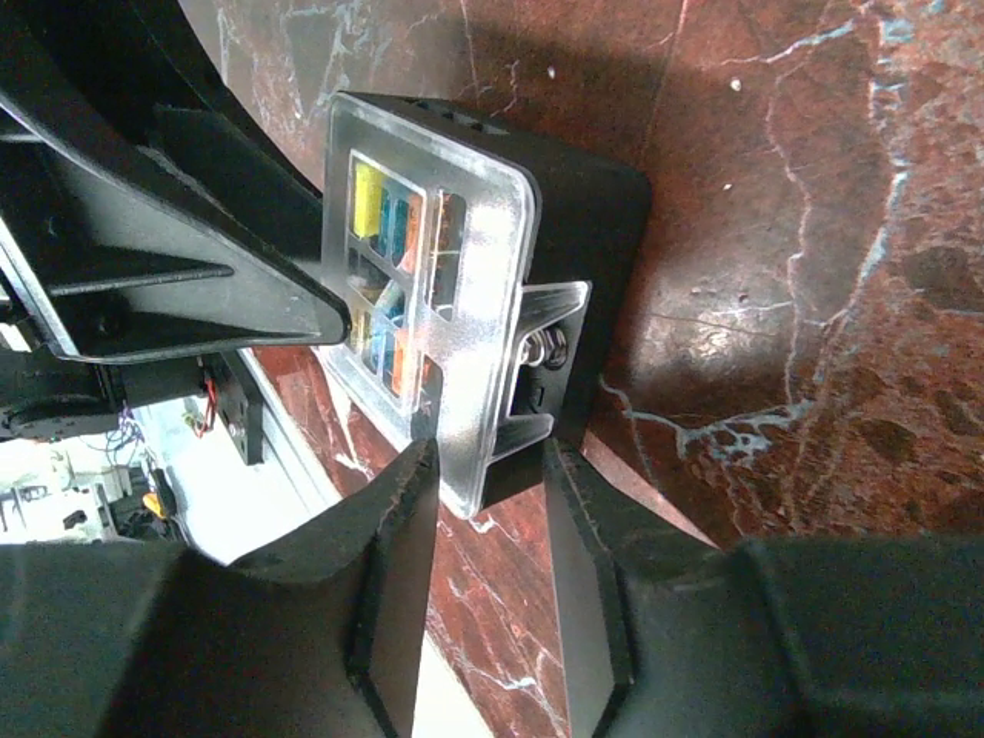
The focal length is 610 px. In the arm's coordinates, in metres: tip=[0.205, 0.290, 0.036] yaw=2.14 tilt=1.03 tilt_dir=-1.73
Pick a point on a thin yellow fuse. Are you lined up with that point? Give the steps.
Thin yellow fuse: pixel (366, 200)
Where the gripper would land, going straight down: (557, 421)
Error right in the picture ≈ -0.029 m
Error up in the picture ≈ 0.059 m
Picture right, in the arm's axes = (cos(yaw), sin(yaw)) = (cos(2.14), sin(2.14)) = (-0.539, 0.842)
Picture up, in the arm's axes = (-sin(yaw), cos(yaw)) = (-0.842, -0.539)
Move = error right × picture right + error up × picture up = -0.029 × (-0.539, 0.842) + 0.059 × (-0.842, -0.539) = (-0.034, -0.056) m
Target = tip + move = (0.205, 0.290) + (-0.034, -0.056) = (0.171, 0.234) m
Distance to move = √((-0.034)² + (-0.056)²) = 0.066 m
Lined up (within 0.02 m)? 0.066 ≥ 0.02, so no
